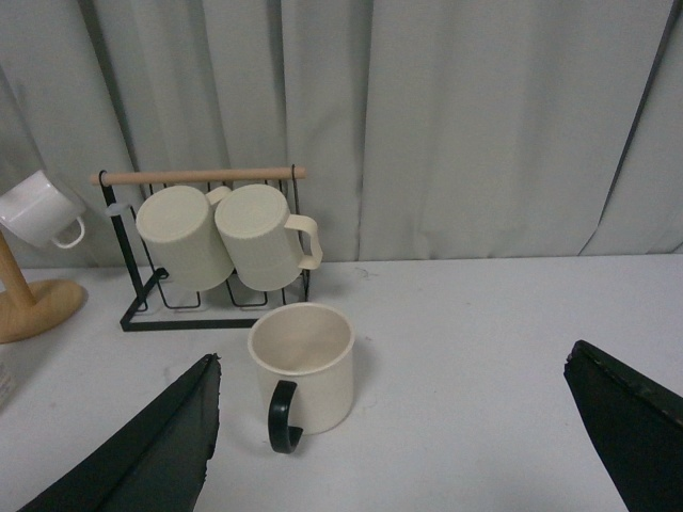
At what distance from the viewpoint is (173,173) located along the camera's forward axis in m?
0.476

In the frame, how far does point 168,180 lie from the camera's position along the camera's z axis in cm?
47.6

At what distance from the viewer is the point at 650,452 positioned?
0.242ft

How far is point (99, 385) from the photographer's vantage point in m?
0.443

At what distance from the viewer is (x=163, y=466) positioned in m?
0.077

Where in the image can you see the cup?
(302,367)

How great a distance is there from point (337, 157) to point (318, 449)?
13.24 inches

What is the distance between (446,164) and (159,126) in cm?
36.0

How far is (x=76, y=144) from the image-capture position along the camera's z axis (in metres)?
0.524

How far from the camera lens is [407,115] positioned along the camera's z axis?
1.616ft

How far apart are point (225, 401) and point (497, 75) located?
1.495ft

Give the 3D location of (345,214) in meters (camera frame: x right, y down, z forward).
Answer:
(0.004, -0.063, 0.582)

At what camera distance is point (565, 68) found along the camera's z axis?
0.468 metres

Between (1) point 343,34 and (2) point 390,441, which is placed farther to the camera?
(1) point 343,34

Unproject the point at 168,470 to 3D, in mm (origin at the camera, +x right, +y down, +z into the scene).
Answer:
(-32, 39, 78)

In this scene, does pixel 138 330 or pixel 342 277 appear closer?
pixel 138 330

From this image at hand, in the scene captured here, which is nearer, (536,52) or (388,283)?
(536,52)

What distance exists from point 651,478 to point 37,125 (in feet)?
2.104
